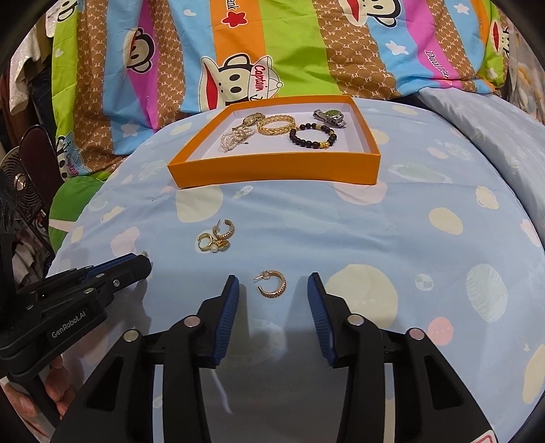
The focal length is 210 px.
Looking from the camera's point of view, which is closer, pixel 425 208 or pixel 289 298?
pixel 289 298

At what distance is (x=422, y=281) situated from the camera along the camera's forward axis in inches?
4.30

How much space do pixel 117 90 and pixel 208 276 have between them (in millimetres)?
657

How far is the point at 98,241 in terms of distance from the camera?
0.20 meters

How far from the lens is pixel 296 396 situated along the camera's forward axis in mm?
84

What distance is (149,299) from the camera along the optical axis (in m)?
0.14

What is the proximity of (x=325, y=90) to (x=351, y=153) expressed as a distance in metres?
0.38

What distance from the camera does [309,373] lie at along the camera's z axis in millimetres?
91

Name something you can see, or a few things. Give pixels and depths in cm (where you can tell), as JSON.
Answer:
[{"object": "small fan", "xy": [20, 191]}, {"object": "orange tray", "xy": [272, 170], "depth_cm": 18.2}, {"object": "gold hoop earring", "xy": [272, 284]}, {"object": "beaded bracelet", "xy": [311, 136]}, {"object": "striped monkey-print blanket", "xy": [272, 51], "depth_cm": 38.8}, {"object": "gold bracelet", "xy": [276, 124]}]

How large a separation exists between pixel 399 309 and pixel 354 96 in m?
0.47

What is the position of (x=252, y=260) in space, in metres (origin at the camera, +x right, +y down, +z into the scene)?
(-0.014, 0.021, 0.145)

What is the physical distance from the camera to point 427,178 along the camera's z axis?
0.17 m

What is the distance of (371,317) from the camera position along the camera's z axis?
104 millimetres

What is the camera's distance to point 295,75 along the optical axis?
419mm

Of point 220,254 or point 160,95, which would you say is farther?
point 160,95

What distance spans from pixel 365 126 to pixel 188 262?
220mm

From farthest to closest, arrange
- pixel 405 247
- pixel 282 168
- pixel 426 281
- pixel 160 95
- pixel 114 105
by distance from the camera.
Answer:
pixel 160 95 > pixel 114 105 > pixel 282 168 > pixel 405 247 > pixel 426 281

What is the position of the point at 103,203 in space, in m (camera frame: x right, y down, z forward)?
(-0.274, -0.042, 0.257)
